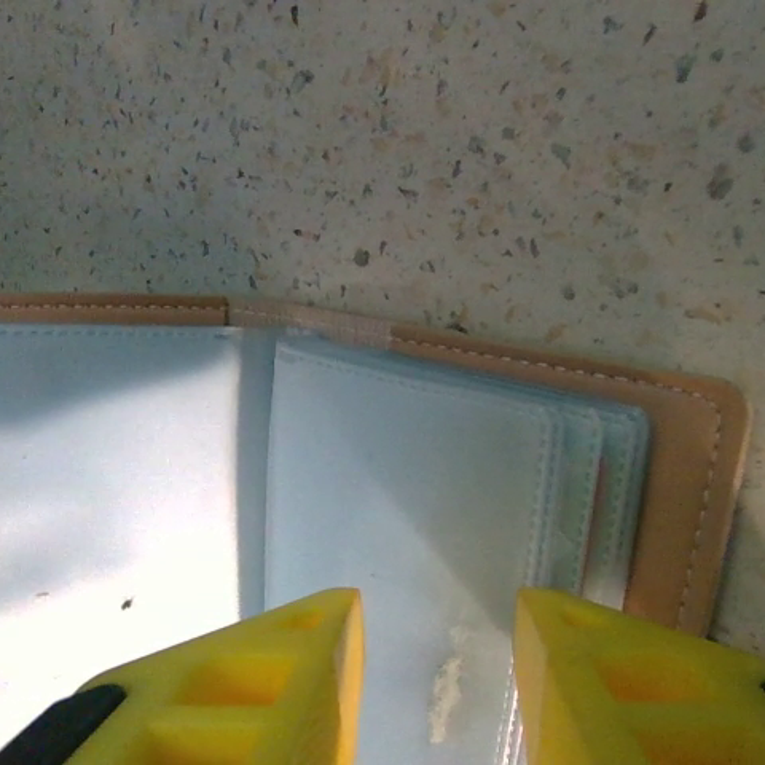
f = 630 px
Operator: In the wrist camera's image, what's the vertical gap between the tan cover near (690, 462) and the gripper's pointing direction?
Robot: Moving 2.3 centimetres up aligns it.
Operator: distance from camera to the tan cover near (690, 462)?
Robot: 9.0 centimetres, roughly.
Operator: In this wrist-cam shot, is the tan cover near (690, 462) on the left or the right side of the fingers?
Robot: It's right for the tan cover near (690, 462).
